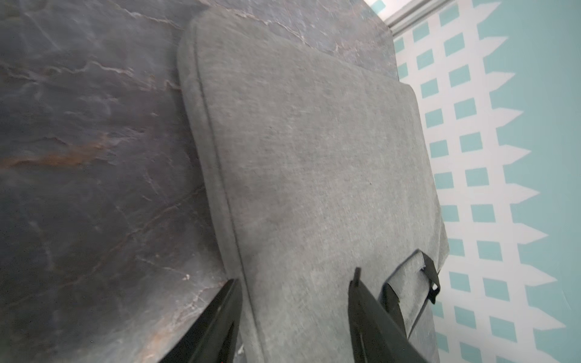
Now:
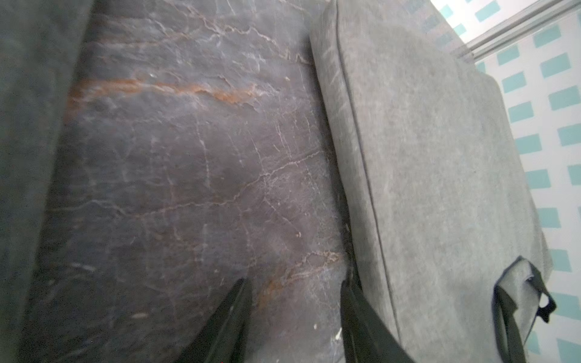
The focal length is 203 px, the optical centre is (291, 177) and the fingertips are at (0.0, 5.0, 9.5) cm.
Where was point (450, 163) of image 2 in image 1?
[339, 181]
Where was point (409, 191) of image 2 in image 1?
[288, 218]
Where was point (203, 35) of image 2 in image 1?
[9, 88]
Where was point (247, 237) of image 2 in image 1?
[117, 303]
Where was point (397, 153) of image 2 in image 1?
[276, 181]
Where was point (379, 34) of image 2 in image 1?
[255, 57]
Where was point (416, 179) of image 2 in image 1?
[297, 203]
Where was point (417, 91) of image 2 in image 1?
[306, 113]
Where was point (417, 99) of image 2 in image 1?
[304, 122]
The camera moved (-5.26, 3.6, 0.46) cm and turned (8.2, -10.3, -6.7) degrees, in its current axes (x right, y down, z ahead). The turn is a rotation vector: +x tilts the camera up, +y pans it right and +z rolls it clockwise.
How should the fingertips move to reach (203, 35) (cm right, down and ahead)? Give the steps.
Match in image 1: (9, 88)
Lens distortion: small
Without the rotation = (9, 88) rotated by (-8.2, 10.3, 6.7) degrees = (113, 111)
Disparity in x = 113 − 203 = -90 px
Pixels from centre = 113 − 291 = -178 px
Depth = (focal length × move right − pixels from centre × move ahead) ÷ disparity = (203 × (-5.26) − (-178) × 0.46) ÷ (-90) = (-1067.78 − (-81.88)) ÷ (-90) = -985.9 ÷ (-90) = 11.0 cm
Right of the camera ≈ -4.8 cm
Down from the camera ≈ -7.2 cm
From the fingertips = (right, down, depth) − fingertips = (-4.8, -7.2, 11.0) − (0.0, 5.0, 9.5) = (-4.8, -12.2, 1.5) cm
Between the fingers? no
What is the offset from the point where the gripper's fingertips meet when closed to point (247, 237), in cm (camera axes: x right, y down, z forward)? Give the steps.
Match in image 1: (117, 303)
Lens distortion: small
Without the rotation = (117, 303) rotated by (-8.2, 10.3, 6.7) degrees = (147, 307)
Disparity in x = 147 − 247 = -100 px
Pixels from centre = 147 − 291 = -144 px
Depth = (focal length × move right − pixels from centre × move ahead) ÷ disparity = (203 × (-5.26) − (-144) × 0.46) ÷ (-100) = (-1067.78 − (-66.24)) ÷ (-100) = -1001.54 ÷ (-100) = 10.0 cm
Right of the camera ≈ -2.2 cm
Down from the camera ≈ 2.8 cm
From the fingertips = (right, down, depth) − fingertips = (-2.2, 2.8, 10.0) − (0.0, 5.0, 9.5) = (-2.2, -2.2, 0.5) cm
Between the fingers? no
